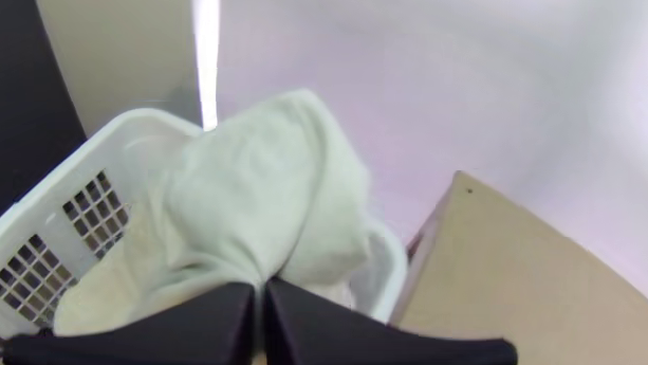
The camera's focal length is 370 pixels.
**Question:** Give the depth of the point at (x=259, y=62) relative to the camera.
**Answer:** roughly 540 mm

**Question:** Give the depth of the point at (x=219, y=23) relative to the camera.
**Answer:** roughly 512 mm

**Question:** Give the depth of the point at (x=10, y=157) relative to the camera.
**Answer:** roughly 728 mm

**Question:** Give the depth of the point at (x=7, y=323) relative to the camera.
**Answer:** roughly 316 mm

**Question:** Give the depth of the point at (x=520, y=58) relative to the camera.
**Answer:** roughly 366 mm

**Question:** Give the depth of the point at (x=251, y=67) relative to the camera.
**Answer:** roughly 553 mm

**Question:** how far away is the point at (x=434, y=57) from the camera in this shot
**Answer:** roughly 418 mm

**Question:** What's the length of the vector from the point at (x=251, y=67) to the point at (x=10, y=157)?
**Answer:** roughly 769 mm

